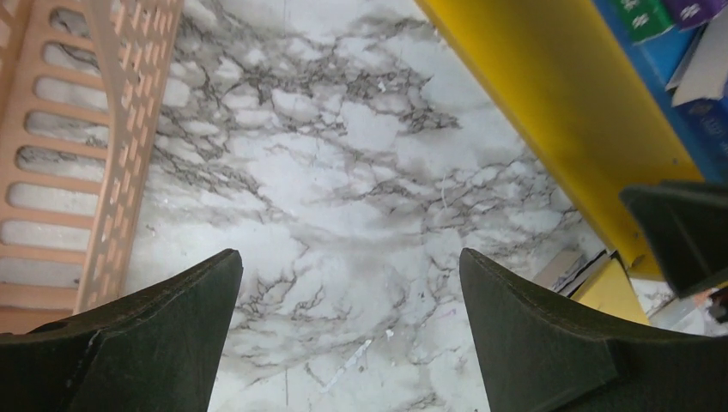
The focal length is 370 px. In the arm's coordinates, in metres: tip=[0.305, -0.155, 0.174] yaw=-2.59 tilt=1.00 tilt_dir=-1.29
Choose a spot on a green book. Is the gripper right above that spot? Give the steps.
Green book: pixel (643, 19)
Going straight down, the gripper lands at: (277, 248)
Offset right in the image ≈ 0.201 m
Offset up in the image ≈ 0.147 m
Image right, in the arm's axes = (cos(yaw), sin(yaw)) = (cos(-2.59), sin(-2.59)) = (-0.852, -0.524)
Image up, in the arm's axes = (-sin(yaw), cos(yaw)) = (0.524, -0.852)
Move = offset right * image right + offset up * image up = 0.201 * (-0.852, -0.524) + 0.147 * (0.524, -0.852) = (-0.094, -0.231) m
Target = tip + move = (0.305, -0.155) + (-0.094, -0.231) = (0.211, -0.386) m
Length of the move = sqrt((-0.094)^2 + (-0.231)^2) = 0.249 m
Lined up (within 0.02 m)? 0.249 >= 0.02, so no
